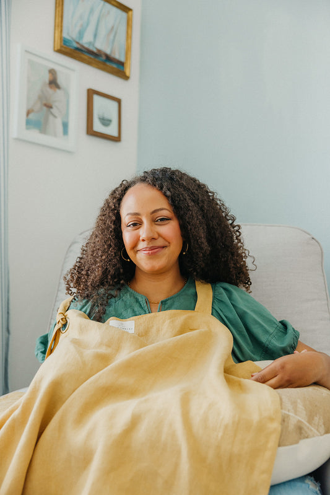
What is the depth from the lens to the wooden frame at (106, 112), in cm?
201.0
